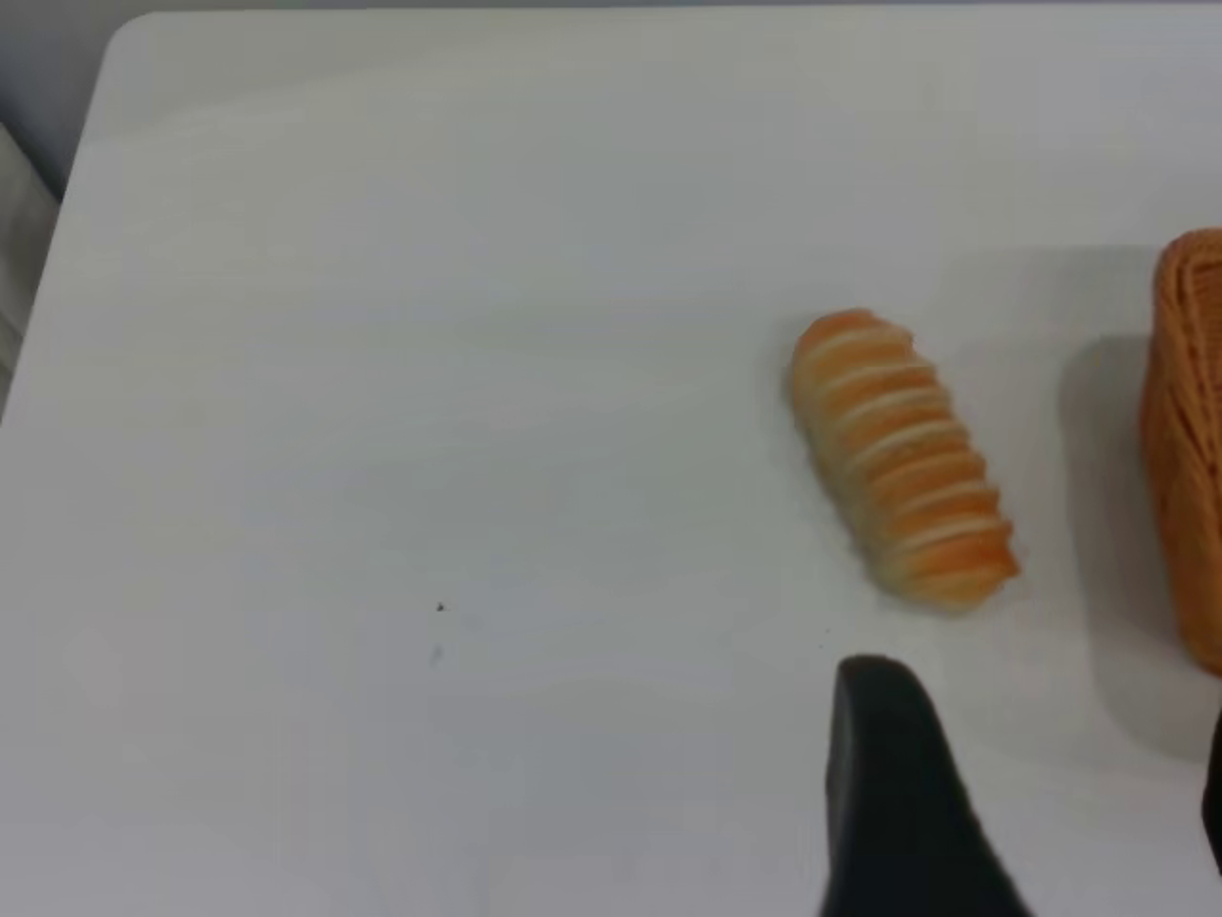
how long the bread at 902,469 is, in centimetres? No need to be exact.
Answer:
It's about 15 centimetres long.
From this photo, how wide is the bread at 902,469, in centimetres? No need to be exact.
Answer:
6 centimetres wide.
